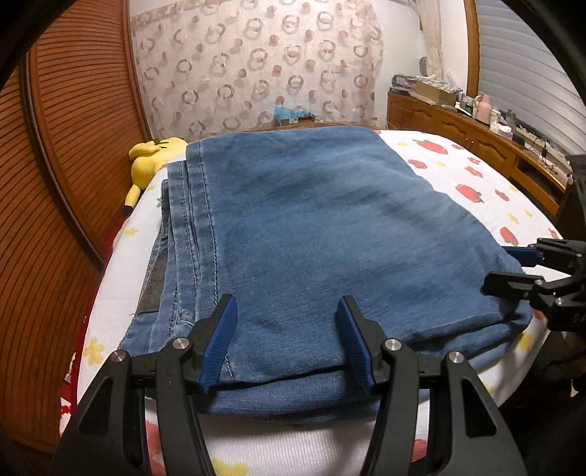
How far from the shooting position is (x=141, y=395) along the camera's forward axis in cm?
5.8

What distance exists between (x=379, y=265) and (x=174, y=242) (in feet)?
0.488

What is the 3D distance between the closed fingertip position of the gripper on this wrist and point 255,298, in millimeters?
19

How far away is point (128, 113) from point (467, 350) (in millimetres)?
1261

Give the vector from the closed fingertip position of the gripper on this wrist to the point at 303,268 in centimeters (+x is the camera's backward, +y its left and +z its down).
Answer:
(-0.8, -1.0, -2.1)

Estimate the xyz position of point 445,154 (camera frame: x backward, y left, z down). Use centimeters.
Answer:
(-35.1, -32.3, -18.6)

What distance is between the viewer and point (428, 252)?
0.143 meters

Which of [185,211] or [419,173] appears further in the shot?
[419,173]

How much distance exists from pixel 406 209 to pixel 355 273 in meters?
0.085

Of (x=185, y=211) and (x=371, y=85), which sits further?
(x=371, y=85)

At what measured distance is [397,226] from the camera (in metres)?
0.162

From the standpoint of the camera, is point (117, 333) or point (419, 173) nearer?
point (117, 333)

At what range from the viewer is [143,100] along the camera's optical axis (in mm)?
1403

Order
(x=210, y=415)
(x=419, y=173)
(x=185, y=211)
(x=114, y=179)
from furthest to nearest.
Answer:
(x=114, y=179), (x=419, y=173), (x=185, y=211), (x=210, y=415)

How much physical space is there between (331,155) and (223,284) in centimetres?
17.3

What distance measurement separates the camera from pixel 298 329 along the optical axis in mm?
112

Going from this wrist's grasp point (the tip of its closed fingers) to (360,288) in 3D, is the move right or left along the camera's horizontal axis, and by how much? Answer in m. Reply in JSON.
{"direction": "right", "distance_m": 0.044}

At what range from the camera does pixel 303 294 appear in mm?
127

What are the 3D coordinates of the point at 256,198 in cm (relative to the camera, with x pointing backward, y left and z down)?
(-18.5, 2.5, -4.0)

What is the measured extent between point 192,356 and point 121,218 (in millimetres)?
899

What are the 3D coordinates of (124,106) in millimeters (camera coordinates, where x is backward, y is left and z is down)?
(-688, 744, -638)

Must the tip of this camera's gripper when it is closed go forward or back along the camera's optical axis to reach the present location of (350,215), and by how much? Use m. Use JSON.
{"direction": "forward", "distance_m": 0.041}

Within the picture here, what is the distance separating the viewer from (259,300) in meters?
0.126

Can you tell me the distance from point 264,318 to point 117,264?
0.172 m

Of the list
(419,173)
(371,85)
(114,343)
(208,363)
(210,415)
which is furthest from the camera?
(371,85)

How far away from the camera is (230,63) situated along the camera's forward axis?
4.569 feet

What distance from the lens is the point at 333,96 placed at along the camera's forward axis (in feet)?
5.593
